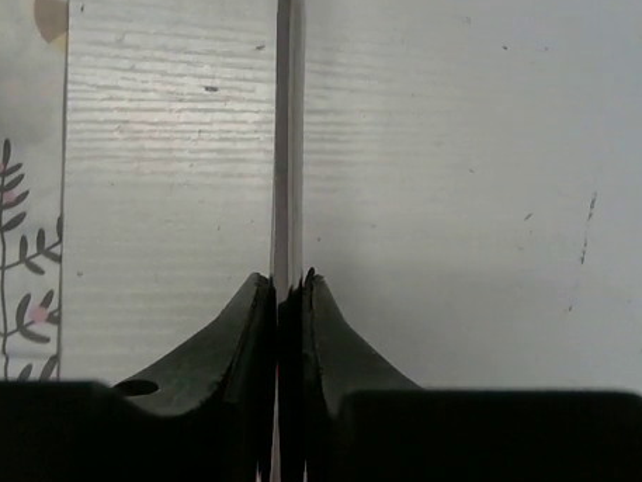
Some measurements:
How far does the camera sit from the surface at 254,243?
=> 19.2 cm
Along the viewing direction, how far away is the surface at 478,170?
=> 19.6 cm
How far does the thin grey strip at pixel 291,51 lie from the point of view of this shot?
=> 18.9 cm
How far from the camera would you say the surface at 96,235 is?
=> 18.7 cm
